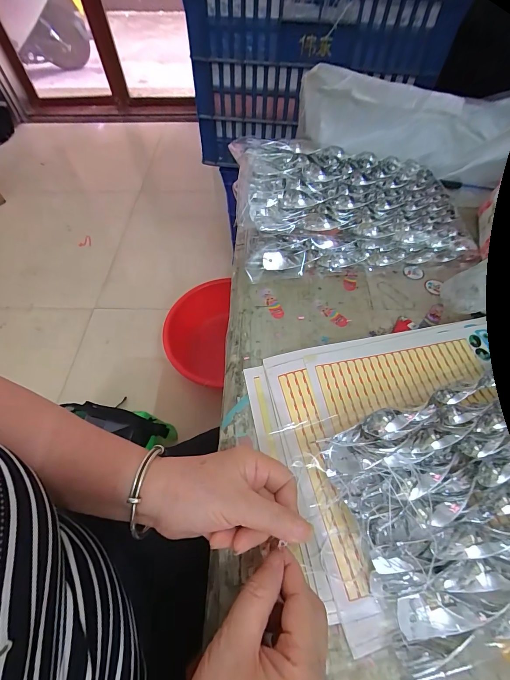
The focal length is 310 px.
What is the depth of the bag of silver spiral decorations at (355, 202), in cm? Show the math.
Edge pixels: (237, 227), (457, 208)
Real size: about 30.9 cm
Size in the image = sqrt((457 - 237)^2 + (227 - 208)^2) = 221 px
Depth = focal length * real size / size in the image = 310 * 30.9 / 221 = 43.3 cm
